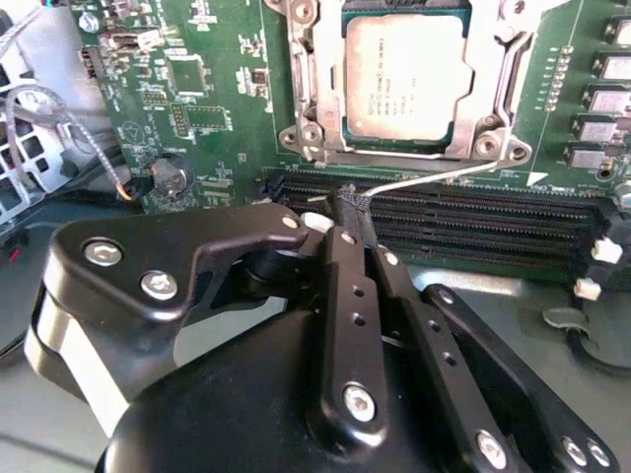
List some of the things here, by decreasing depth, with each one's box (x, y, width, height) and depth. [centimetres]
1. black cable: [40, 189, 102, 24], 25.9 cm
2. black cable: [48, 146, 77, 51], 23.9 cm
3. grey braided cable: [0, 98, 60, 31], 21.6 cm
4. green circuit board: [71, 0, 560, 212], 17.2 cm
5. black cable: [566, 329, 65, 47], 16.0 cm
6. silver CPU processor: [265, 0, 301, 170], 13.8 cm

